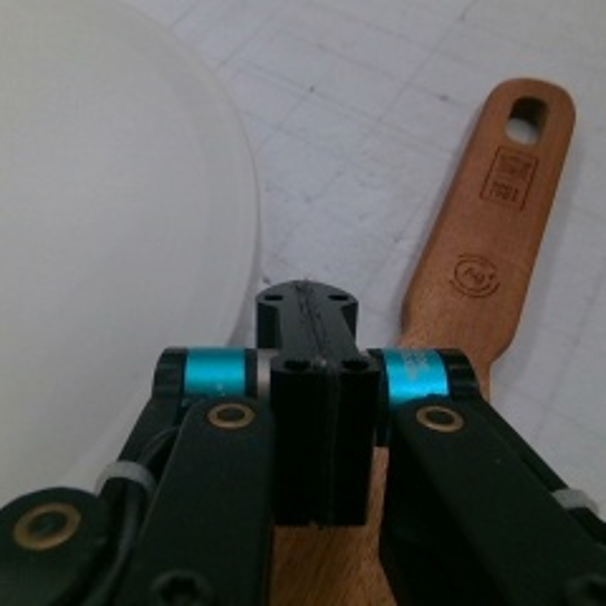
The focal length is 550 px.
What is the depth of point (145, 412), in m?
0.075
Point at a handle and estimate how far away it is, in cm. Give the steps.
Location: (465, 296)
Edges: (443, 208), (537, 246)
Span in the image = √((537 - 443)² + (246 - 208)²) = 101 px
Actual span ≈ 2.3 cm
Distance from the camera = focal length × actual span / span in the image = 550 × 2.3 / 101 = 12.5 cm
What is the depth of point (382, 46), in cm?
18.1
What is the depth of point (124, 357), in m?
0.114
